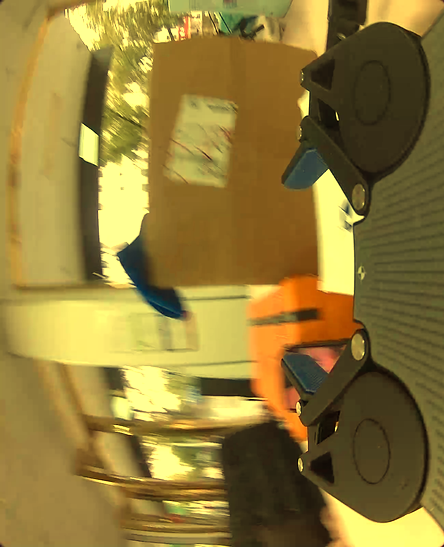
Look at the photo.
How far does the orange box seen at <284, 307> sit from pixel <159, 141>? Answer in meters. Approximately 0.281 meters.
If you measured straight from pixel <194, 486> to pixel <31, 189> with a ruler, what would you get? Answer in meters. Approximately 3.435 meters.
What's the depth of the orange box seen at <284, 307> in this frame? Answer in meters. Approximately 0.309 meters.
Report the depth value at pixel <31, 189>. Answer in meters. Approximately 2.100 meters.
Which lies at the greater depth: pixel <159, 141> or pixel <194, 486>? Pixel <194, 486>.
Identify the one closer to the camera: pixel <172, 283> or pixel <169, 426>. Pixel <172, 283>.
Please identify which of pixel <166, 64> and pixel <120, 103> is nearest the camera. Pixel <166, 64>.
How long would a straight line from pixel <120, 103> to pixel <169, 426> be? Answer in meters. Approximately 4.539 meters.
